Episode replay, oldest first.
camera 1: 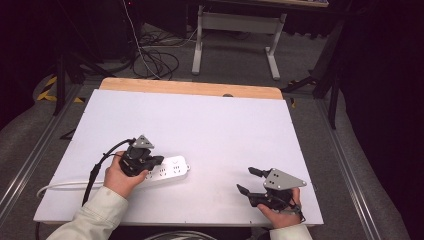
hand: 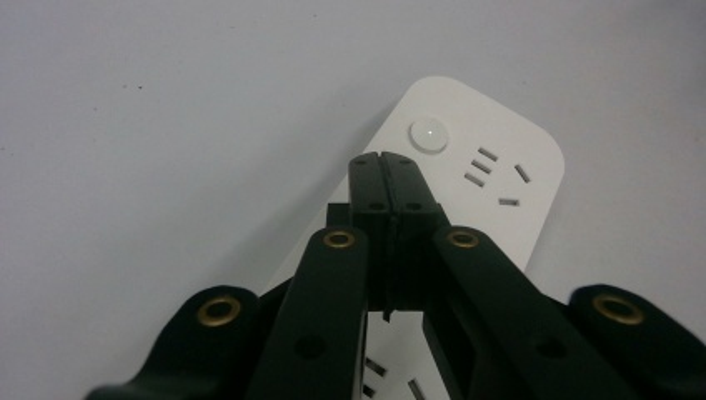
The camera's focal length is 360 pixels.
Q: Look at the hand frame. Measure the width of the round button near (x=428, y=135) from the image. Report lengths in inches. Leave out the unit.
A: 0.6
